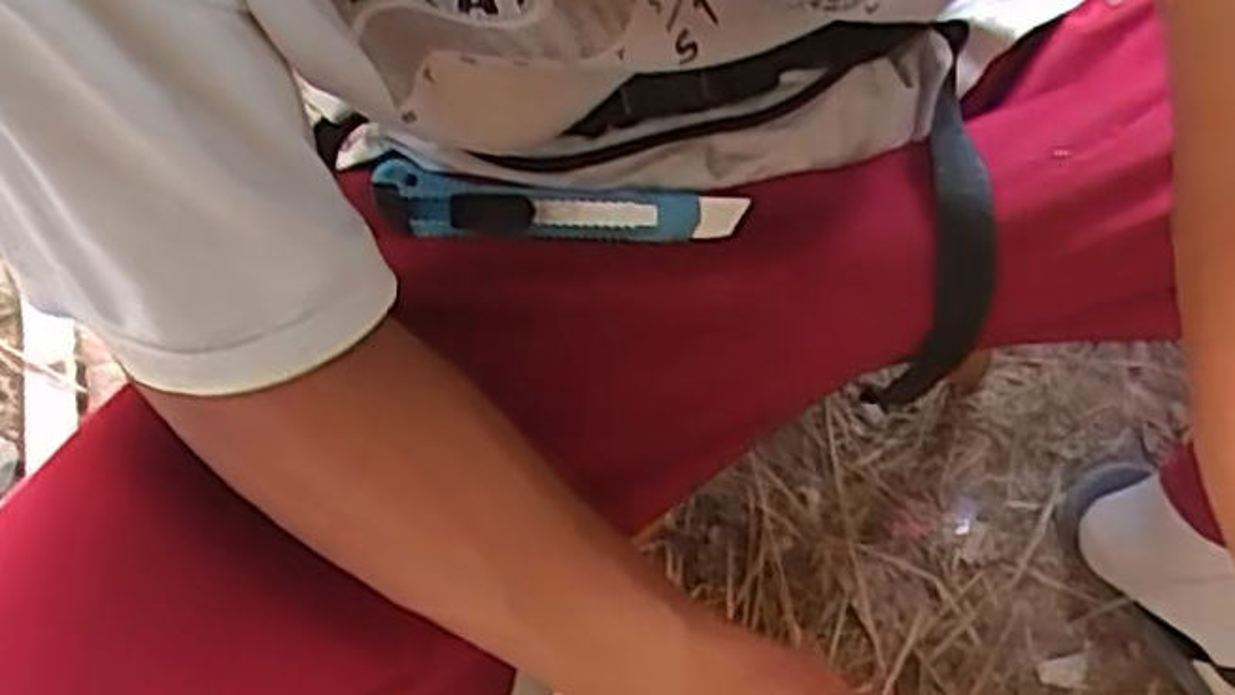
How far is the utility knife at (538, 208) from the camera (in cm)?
51.0
